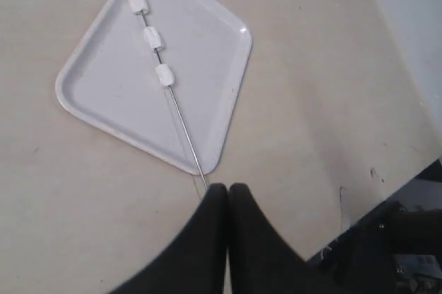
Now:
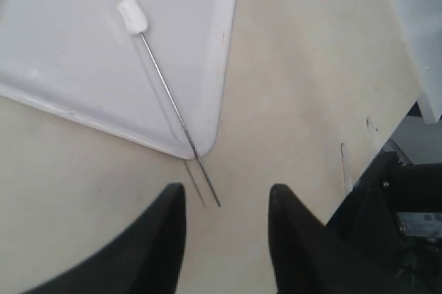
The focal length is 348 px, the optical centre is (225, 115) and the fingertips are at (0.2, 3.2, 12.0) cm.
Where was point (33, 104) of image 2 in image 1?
[96, 125]
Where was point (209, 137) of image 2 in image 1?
[212, 161]
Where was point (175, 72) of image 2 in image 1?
[192, 113]
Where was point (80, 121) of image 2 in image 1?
[123, 139]
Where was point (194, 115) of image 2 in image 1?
[203, 144]
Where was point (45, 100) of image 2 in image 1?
[103, 123]
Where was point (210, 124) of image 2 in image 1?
[214, 152]
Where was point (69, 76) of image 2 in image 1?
[119, 110]
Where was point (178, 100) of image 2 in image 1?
[191, 132]
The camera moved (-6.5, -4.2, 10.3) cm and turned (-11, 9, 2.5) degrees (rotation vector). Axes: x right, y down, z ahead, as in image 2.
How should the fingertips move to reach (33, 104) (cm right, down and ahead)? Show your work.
Match in image 1: (96, 125)
Lens distortion: small
With the camera's turn undone = (96, 125) rotated by (11, -9, -2.5) degrees = (26, 63)
Disparity in y = 63 - 104 = -41 px
Pixels from centre = 63 - 115 = -52 px
Depth = (focal length × move down - pixels from centre × move ahead) / disparity = (348 × (-4.2) - (-52) × 10.3) / (-41) = (-1461.6 - (-535.6)) / (-41) = -926 / (-41) = 22.6 cm
Right of the camera ≈ -12.3 cm
Down from the camera ≈ -0.7 cm
From the fingertips = (right, down, depth) - fingertips = (-12.3, -0.7, 22.6) - (0.2, 3.2, 12.0) = (-12.5, -3.9, 10.6) cm
If I closed now, would that point be between the fingertips? no
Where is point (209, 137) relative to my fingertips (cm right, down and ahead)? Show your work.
Match in image 1: (212, 161)
Lens distortion: small
With the camera's turn undone = (212, 161) rotated by (11, -9, -2.5) degrees = (157, 96)
Disparity in x = 157 - 209 = -52 px
Pixels from centre = 157 - 225 = -68 px
Depth = (focal length × move right - pixels from centre × move ahead) / disparity = (348 × (-6.5) - (-68) × 10.3) / (-52) = (-2262 - (-700.4)) / (-52) = -1561.6 / (-52) = 30.0 cm
Right of the camera = (x - centre x) × depth / focal length = (209 - 225) × 30.0 / 348 = -1.4 cm
Down from the camera = (y - centre y) × depth / focal length = (137 - 115) × 30.0 / 348 = 1.9 cm
From the fingertips = (right, down, depth) - fingertips = (-1.4, 1.9, 30.0) - (0.2, 3.2, 12.0) = (-1.6, -1.3, 18.0) cm
If I closed now, would that point be between the fingertips? no
